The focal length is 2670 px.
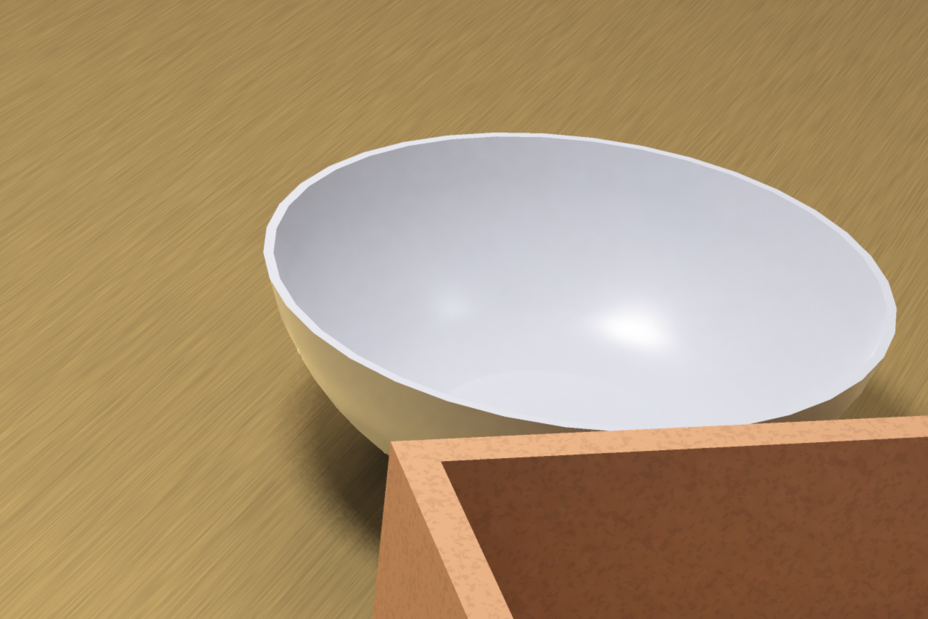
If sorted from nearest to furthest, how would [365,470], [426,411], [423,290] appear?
[426,411] → [365,470] → [423,290]

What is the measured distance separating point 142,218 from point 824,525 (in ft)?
1.06

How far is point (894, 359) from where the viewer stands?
0.91 metres

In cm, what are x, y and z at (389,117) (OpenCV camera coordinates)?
(-2.9, -7.5, 104.6)

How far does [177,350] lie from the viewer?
0.87m

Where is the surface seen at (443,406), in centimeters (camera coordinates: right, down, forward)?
(-0.6, 2.7, 73.3)

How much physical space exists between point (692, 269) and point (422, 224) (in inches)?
3.58

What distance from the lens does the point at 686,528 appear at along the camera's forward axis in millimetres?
711

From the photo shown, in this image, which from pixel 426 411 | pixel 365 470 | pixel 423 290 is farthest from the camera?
pixel 423 290

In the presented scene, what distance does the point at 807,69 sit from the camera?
3.718 feet

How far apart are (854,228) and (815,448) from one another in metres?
0.30

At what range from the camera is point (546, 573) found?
0.71m

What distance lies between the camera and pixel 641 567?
0.71m

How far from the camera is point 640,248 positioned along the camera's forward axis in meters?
0.89

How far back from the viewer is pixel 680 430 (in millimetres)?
707

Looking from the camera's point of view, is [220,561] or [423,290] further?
[423,290]

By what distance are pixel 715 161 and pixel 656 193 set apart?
155mm

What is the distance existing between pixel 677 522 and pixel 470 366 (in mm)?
172

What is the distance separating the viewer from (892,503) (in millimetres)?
725

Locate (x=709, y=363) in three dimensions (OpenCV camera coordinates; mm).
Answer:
(80, 18, 868)

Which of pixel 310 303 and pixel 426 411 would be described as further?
pixel 310 303

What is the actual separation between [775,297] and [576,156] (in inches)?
3.31
